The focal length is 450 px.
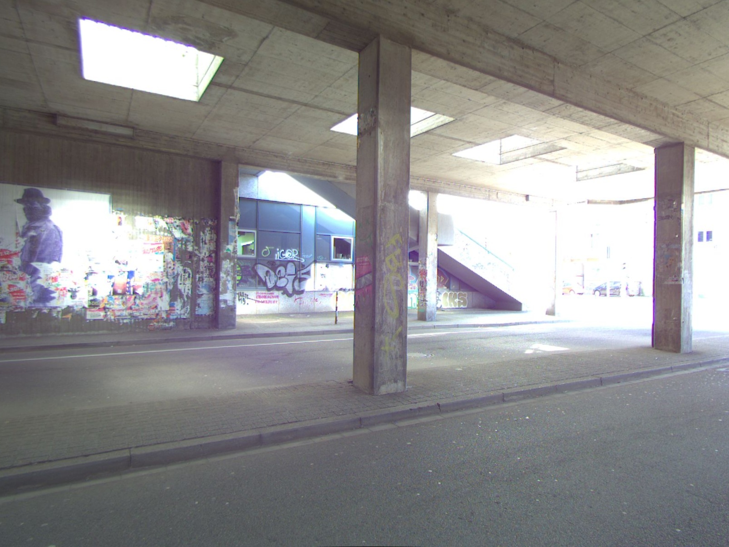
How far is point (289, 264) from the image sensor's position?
1716 cm

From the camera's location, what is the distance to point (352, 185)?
5502mm

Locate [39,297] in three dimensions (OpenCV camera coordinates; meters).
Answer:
(-7.48, 0.54, 10.49)

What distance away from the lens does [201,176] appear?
40.2 ft

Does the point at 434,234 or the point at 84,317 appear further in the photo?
the point at 434,234

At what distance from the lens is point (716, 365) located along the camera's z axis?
25.1ft

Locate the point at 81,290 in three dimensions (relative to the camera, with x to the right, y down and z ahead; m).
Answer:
(-6.78, 0.40, 10.90)

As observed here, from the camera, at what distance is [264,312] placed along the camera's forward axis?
16330mm

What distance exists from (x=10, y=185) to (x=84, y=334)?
3.57 m

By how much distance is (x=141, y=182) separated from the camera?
11528 mm

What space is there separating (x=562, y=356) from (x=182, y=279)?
9442 mm

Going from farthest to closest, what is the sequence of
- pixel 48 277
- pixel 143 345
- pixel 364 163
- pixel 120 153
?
1. pixel 120 153
2. pixel 48 277
3. pixel 143 345
4. pixel 364 163

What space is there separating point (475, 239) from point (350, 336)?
49.4ft

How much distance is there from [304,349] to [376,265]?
4279 mm

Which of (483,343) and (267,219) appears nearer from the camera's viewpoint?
(483,343)

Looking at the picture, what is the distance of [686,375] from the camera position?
6.75m

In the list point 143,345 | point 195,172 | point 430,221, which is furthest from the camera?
point 430,221

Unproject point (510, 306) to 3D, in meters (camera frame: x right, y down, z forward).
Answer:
(7.01, 1.50, 21.32)

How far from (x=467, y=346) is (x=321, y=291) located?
9.22 m

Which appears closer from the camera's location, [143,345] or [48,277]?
[143,345]

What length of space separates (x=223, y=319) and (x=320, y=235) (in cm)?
642

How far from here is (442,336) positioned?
11287mm

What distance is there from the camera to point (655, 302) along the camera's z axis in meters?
9.12
